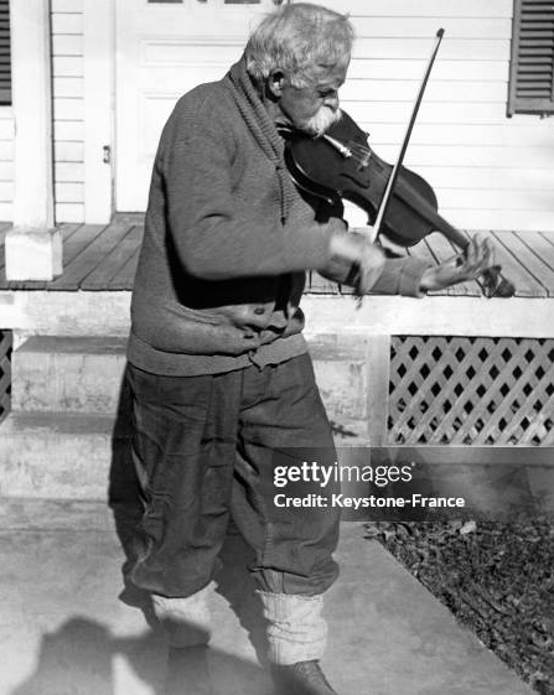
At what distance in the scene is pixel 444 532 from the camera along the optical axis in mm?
5042

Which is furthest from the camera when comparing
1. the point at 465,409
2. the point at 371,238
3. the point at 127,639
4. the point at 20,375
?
the point at 465,409

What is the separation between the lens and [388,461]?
5.67 meters

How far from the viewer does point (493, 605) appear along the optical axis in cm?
433

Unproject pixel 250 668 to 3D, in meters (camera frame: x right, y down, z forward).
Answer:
(-0.08, 1.00, 3.70)

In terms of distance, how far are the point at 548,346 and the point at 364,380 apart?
1.16 meters

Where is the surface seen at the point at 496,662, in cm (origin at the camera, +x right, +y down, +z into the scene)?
(70, 100, 377)

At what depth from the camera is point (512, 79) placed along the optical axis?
7452 mm

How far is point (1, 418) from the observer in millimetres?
6085

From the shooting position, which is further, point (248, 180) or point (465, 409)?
point (465, 409)

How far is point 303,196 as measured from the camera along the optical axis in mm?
3278

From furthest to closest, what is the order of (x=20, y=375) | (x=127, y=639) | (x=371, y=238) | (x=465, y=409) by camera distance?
1. (x=465, y=409)
2. (x=20, y=375)
3. (x=127, y=639)
4. (x=371, y=238)

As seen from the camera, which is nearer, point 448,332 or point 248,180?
point 248,180

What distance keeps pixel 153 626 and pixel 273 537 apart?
0.75 m

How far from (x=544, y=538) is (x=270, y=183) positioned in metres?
2.52

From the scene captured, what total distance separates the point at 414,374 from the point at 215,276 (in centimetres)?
302

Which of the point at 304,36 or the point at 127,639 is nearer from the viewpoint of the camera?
the point at 304,36

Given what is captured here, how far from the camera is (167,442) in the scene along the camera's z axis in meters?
3.41

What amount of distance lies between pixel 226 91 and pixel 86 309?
2665mm

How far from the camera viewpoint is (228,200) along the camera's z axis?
302 cm

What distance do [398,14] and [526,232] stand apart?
1.59 metres

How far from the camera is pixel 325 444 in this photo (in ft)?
11.5

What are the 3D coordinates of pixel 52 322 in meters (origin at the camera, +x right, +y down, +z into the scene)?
(-1.07, -0.12, 5.67)
